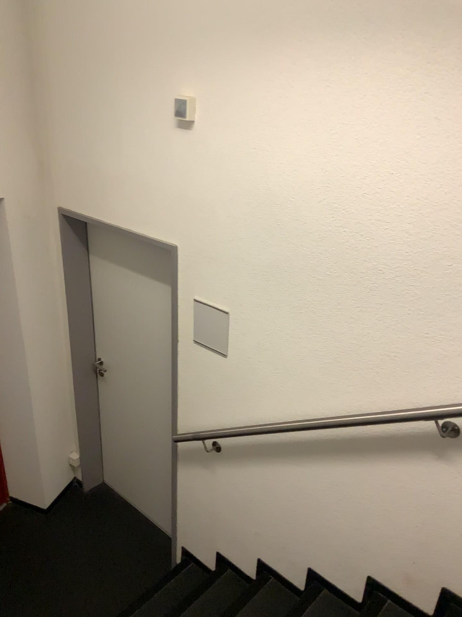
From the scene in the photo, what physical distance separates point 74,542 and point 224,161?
8.42ft

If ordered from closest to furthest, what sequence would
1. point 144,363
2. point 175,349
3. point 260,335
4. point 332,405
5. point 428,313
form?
point 428,313 → point 332,405 → point 260,335 → point 175,349 → point 144,363

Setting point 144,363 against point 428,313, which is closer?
point 428,313

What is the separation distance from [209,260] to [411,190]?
3.04 ft

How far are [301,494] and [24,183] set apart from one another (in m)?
2.08

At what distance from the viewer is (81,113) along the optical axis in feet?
8.23

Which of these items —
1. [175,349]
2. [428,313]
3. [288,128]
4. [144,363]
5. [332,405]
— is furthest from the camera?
[144,363]

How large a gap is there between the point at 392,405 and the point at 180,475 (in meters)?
1.43

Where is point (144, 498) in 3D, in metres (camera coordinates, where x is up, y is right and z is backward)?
(-1.30, -0.57, -3.38)

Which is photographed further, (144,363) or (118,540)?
(118,540)

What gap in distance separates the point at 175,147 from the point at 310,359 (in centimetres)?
104

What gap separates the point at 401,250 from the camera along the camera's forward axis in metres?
1.60

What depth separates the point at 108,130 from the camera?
2.41m

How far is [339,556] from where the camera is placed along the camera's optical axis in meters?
2.14

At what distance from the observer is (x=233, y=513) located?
8.40 ft

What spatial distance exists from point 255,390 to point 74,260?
4.93 feet

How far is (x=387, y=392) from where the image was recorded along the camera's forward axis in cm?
178

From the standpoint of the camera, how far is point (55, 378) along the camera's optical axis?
327 centimetres

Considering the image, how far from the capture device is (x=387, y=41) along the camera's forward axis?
1465 mm

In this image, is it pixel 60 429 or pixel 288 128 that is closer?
pixel 288 128

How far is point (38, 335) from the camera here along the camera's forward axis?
3074mm

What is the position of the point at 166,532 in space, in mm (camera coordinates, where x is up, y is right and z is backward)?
(-1464, -407, -3238)

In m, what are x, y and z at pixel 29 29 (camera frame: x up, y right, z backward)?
(1.39, -1.03, -2.61)
